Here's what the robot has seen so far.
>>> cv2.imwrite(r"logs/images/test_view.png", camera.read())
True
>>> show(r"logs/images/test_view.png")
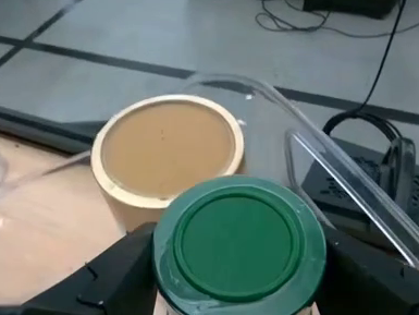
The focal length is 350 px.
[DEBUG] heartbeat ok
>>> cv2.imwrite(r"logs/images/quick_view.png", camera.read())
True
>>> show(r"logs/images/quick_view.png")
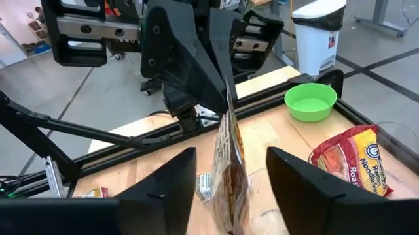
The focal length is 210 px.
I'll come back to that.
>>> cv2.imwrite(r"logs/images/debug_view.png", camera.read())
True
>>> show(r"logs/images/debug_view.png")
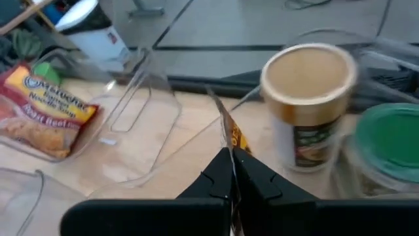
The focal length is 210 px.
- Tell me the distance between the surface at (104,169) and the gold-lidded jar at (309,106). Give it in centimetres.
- roughly 29.7 centimeters
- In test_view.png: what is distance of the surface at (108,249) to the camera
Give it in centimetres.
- roughly 8.1 centimeters
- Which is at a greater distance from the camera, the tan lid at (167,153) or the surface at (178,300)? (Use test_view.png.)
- the tan lid at (167,153)
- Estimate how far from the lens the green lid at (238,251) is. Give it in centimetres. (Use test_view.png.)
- roughly 8.4 centimeters
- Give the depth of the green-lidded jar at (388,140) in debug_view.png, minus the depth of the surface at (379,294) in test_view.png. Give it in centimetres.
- 3.6 centimeters
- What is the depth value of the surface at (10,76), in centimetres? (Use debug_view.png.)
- roughly 31.2 centimeters
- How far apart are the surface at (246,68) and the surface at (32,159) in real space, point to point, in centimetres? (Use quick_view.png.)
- roughly 285.4 centimeters
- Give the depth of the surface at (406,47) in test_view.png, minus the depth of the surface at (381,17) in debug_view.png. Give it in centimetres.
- 38.6 centimeters
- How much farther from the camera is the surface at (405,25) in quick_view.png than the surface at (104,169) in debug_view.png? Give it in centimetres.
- 192.0 centimeters
